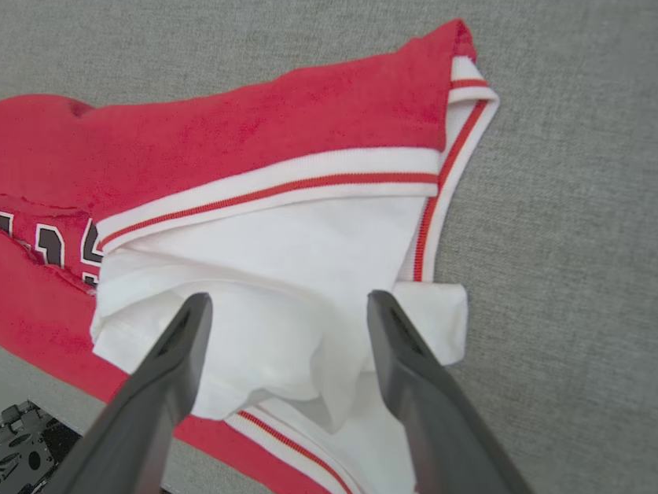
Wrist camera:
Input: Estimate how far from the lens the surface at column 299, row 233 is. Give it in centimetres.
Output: 13.9 centimetres
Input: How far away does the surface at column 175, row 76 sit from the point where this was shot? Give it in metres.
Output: 0.181 metres
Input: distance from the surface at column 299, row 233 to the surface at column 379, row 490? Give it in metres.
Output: 0.093 metres
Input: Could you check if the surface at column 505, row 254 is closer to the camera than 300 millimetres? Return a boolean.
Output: true
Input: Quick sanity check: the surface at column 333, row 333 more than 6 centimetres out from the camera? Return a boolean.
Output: true
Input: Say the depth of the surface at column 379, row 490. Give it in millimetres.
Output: 137 millimetres
